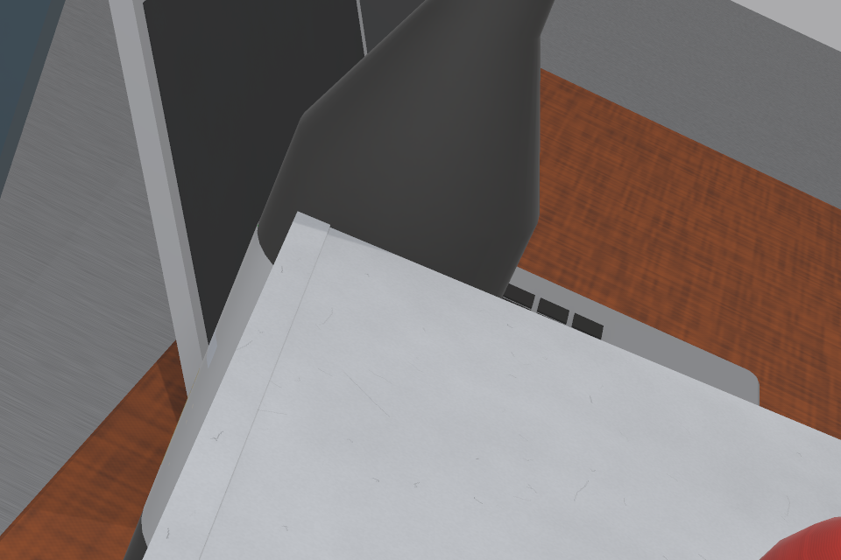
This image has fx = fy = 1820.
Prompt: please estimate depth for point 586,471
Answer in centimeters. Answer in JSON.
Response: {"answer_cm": 43.5}

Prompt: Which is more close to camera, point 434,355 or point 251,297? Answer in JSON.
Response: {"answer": "point 434,355"}

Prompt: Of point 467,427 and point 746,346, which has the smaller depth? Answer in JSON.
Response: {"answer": "point 467,427"}

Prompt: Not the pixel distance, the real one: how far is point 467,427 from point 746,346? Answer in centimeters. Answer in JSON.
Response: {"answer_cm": 59.8}

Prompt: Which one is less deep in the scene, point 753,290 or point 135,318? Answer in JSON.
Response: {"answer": "point 753,290"}

